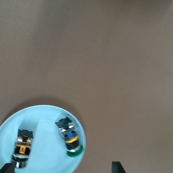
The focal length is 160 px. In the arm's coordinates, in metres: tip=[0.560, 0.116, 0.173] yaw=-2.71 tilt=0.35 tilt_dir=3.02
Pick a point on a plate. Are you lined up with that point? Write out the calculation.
Plate: at (45, 167)
Where the gripper would land: (43, 112)
Gap right in the picture ≈ -0.004 m
Gap up in the picture ≈ -0.128 m
Picture right, in the arm's axes = (cos(yaw), sin(yaw)) = (cos(-2.71), sin(-2.71)) = (-0.908, -0.418)
Picture up, in the arm's axes = (-sin(yaw), cos(yaw)) = (0.418, -0.908)
Move = gap right · picture right + gap up · picture up = -0.004 · (-0.908, -0.418) + (-0.128) · (0.418, -0.908) = (-0.050, 0.118) m
Goal = tip + move = (0.560, 0.116) + (-0.050, 0.118) = (0.510, 0.234) m
Distance to move = √((-0.050)² + 0.118²) = 0.128 m
Lined up (within 0.02 m)? 0.128 ≥ 0.02, so no
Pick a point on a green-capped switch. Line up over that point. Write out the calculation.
Green-capped switch: at (70, 139)
Where the gripper would land: (43, 112)
Gap right in the picture ≈ 0.046 m
Gap up in the picture ≈ -0.052 m
Picture right, in the arm's axes = (cos(yaw), sin(yaw)) = (cos(-2.71), sin(-2.71)) = (-0.908, -0.418)
Picture up, in the arm's axes = (-sin(yaw), cos(yaw)) = (0.418, -0.908)
Move = gap right · picture right + gap up · picture up = 0.046 · (-0.908, -0.418) + (-0.052) · (0.418, -0.908) = (-0.064, 0.028) m
Goal = tip + move = (0.560, 0.116) + (-0.064, 0.028) = (0.496, 0.144) m
Distance to move = √((-0.064)² + 0.028²) = 0.070 m
Lined up before moving (within 0.02 m)? 0.070 ≥ 0.02, so no
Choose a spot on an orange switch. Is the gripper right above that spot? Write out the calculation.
Orange switch: at (23, 148)
Where the gripper would land: (43, 112)
Gap right in the picture ≈ -0.043 m
Gap up in the picture ≈ -0.055 m
Picture right, in the arm's axes = (cos(yaw), sin(yaw)) = (cos(-2.71), sin(-2.71)) = (-0.908, -0.418)
Picture up, in the arm's axes = (-sin(yaw), cos(yaw)) = (0.418, -0.908)
Move = gap right · picture right + gap up · picture up = -0.043 · (-0.908, -0.418) + (-0.055) · (0.418, -0.908) = (0.016, 0.068) m
Goal = tip + move = (0.560, 0.116) + (0.016, 0.068) = (0.576, 0.184) m
Distance to move = √(0.016² + 0.068²) = 0.070 m
Lined up (within 0.02 m)? 0.070 ≥ 0.02, so no
